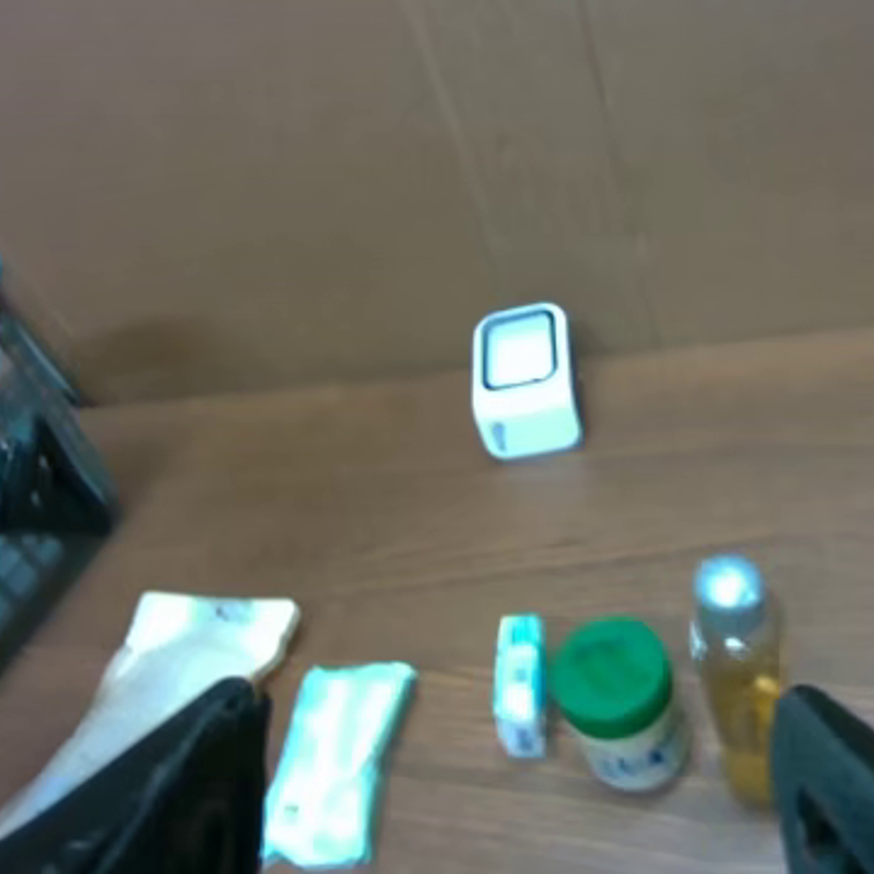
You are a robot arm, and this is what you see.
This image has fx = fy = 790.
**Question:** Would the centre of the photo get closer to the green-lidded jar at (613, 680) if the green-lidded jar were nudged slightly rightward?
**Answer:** no

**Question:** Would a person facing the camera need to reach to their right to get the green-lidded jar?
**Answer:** no

